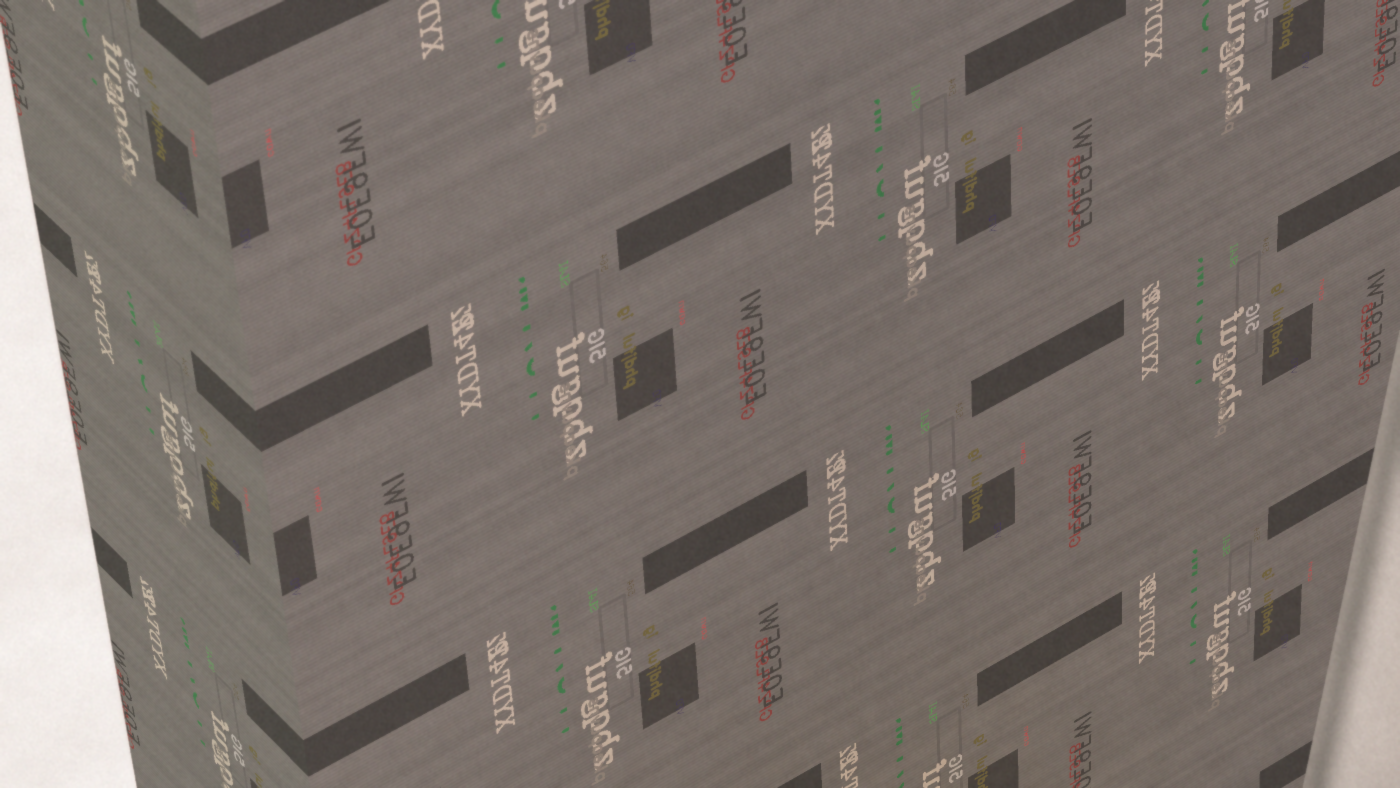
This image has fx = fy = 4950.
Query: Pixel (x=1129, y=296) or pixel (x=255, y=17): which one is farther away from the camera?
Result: pixel (x=1129, y=296)
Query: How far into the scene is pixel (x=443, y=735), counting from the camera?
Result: roughly 694 millimetres
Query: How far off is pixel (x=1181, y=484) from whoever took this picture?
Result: roughly 772 millimetres
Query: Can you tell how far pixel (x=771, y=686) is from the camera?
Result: roughly 734 millimetres
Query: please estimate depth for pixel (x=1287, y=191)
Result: roughly 749 millimetres
